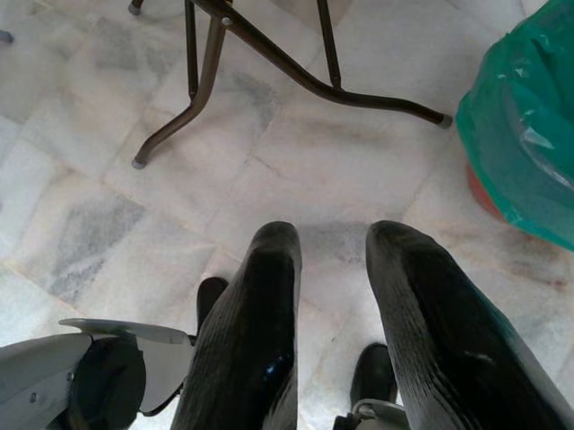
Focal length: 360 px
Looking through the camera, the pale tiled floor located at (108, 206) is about 769 mm away.
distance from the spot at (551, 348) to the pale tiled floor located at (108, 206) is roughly 864 mm
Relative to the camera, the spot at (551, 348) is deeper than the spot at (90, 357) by 315 mm.
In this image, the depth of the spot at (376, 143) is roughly 706 mm.
